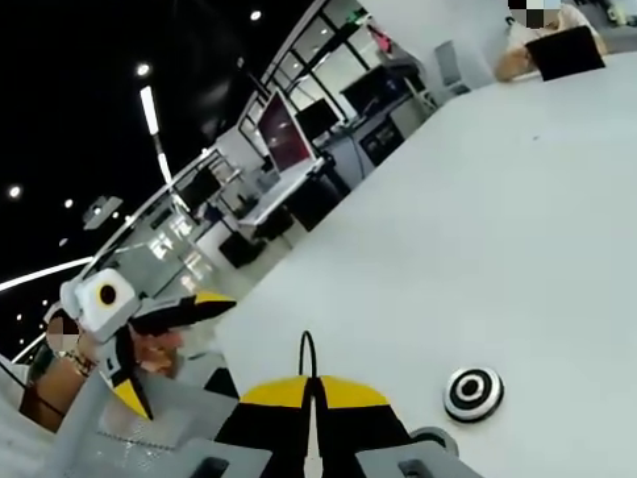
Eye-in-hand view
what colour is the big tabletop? the tabletop is white.
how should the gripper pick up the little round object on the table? open the jaws around its sides, close gently, and lift it straight up.
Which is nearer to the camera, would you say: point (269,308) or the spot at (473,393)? The spot at (473,393)
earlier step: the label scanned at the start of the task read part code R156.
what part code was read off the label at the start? part code R156
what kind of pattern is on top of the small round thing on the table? it has black and white concentric rings, like a bullseye.
